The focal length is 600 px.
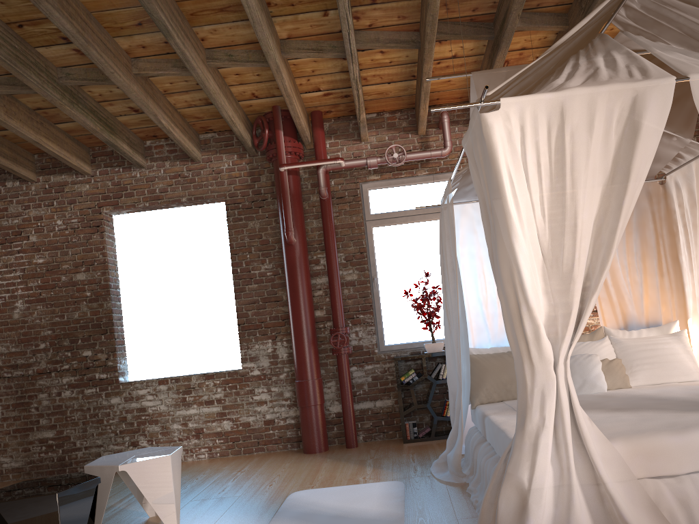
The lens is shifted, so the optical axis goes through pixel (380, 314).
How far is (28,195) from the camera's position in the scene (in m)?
6.33

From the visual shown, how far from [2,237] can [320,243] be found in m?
3.36

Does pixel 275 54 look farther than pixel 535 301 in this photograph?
Yes

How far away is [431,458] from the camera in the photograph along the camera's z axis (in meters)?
5.10

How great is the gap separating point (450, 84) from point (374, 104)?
0.78 m

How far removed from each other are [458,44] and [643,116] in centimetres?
281

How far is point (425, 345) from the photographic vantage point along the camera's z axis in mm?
5915

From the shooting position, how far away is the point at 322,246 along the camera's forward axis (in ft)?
20.5

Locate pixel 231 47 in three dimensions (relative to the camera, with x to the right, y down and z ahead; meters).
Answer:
(-1.17, -2.08, 4.70)

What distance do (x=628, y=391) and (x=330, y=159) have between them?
131 inches

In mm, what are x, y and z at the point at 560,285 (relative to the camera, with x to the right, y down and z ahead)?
(810, -128, 2692)

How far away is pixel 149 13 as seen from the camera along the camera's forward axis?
373 cm

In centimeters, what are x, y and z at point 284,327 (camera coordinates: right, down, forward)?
(-98, 14, 623)

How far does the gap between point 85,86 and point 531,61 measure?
3.90m

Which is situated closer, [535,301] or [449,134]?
[535,301]

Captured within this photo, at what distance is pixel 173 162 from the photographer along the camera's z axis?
6.30m

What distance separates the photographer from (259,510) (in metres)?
4.10

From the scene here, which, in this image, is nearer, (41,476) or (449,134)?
(449,134)

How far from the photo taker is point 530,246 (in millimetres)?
2675

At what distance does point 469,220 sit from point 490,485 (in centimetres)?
259

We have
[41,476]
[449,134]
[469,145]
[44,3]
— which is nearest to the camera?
[469,145]

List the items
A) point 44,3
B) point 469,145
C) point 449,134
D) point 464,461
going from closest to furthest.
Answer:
point 469,145 < point 44,3 < point 464,461 < point 449,134

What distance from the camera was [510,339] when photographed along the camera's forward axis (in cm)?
279
